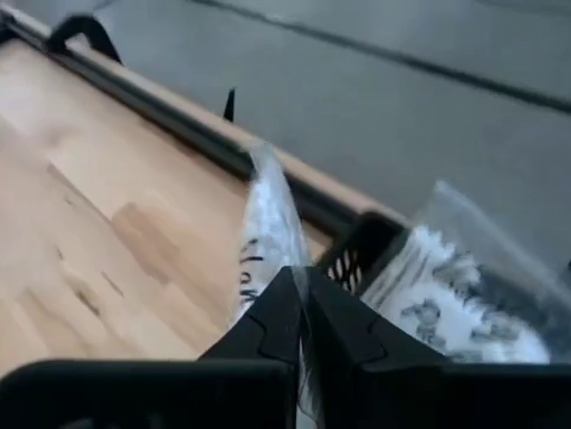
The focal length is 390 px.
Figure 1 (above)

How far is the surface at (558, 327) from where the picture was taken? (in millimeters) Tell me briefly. The depth is 160 millimeters.
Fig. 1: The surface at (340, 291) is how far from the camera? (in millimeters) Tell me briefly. 88 millimeters.
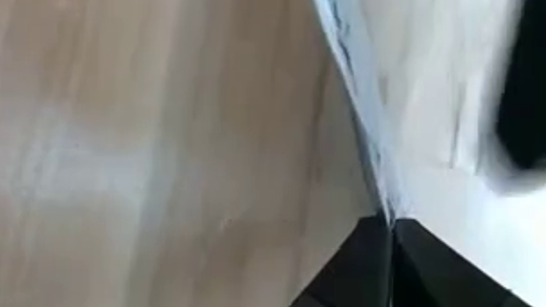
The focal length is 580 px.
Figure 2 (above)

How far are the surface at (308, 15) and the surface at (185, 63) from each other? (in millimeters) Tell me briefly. Somewhere around 29 millimeters.
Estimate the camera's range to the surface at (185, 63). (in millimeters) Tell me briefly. It's 107 millimeters away.
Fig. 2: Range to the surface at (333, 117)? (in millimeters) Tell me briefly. Its depth is about 125 millimeters.
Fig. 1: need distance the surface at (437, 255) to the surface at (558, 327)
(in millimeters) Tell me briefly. 52 millimeters
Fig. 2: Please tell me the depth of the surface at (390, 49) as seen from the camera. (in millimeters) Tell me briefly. I'd estimate 133 millimeters.
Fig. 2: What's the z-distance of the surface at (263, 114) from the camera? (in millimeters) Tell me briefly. Roughly 116 millimeters.
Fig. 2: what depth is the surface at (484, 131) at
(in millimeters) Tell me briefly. The surface at (484, 131) sits about 151 millimeters away.
